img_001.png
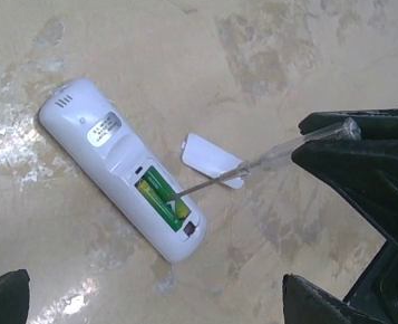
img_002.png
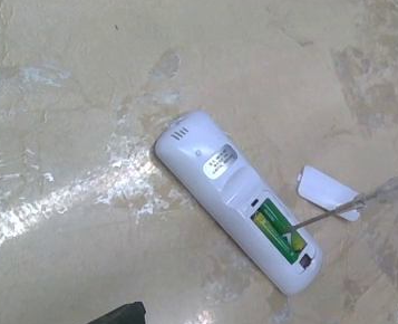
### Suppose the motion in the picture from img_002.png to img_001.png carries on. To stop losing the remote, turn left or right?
left

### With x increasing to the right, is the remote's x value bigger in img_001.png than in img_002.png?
no

